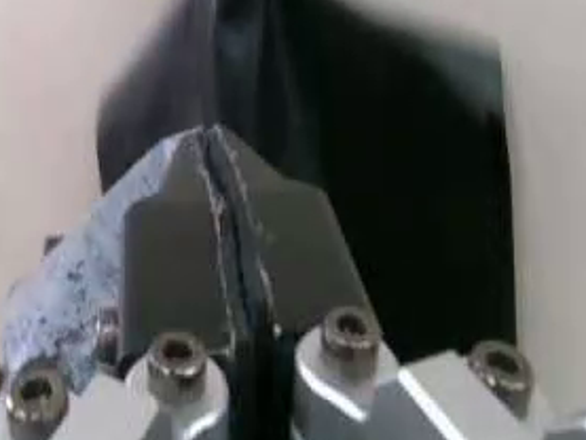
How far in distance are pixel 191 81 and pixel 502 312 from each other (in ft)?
0.716

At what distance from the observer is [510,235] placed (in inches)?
17.46

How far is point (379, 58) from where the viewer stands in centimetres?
41.7

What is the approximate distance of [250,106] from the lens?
1.410 feet

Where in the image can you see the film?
(68, 290)

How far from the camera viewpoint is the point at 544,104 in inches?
17.07

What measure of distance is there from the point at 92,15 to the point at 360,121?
21.1cm

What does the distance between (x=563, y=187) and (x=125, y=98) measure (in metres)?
0.278

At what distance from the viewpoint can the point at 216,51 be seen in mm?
428

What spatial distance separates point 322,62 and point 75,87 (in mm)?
210

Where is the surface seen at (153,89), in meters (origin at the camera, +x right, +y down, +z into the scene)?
(-0.095, -0.067, 0.463)

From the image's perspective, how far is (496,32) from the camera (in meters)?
0.427

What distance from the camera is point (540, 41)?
422 mm

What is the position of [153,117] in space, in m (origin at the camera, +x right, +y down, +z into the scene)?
(-0.096, -0.053, 0.465)

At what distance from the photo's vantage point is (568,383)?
488 mm
